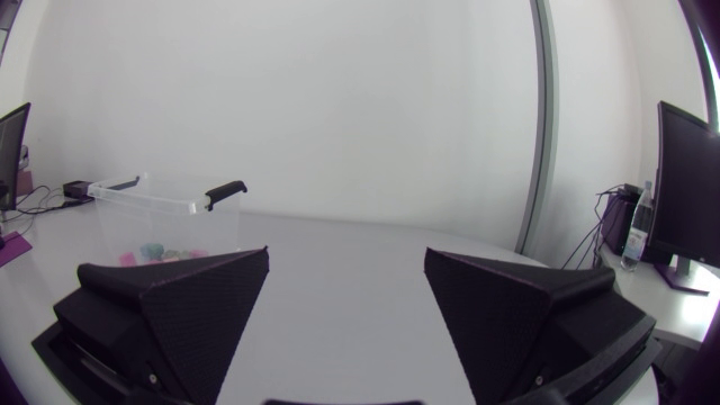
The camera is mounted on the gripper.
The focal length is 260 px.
Could you work out the distance between the spot at pixel (466,291) and the spot at pixel (459,138)? Report lengths in inches. Digits only. -> 31.3
Depth reading at the spot at pixel (286,25)? Report lengths in inches. Digits only. -> 26.9
Which is further into the scene, the spot at pixel (530,303) or the spot at pixel (538,178)? -> spot at pixel (538,178)
Need to know how much deeper the spot at pixel (347,71) is than the spot at pixel (466,291). Report lengths in inches. Digits only. -> 25.7
What's the range from the camera to the spot at pixel (459,138)? Report lengths in inches. Digits only. -> 30.4
Please report the distance between the lens and the spot at pixel (240,104). Report lengths in inches. Digits only. -> 28.9
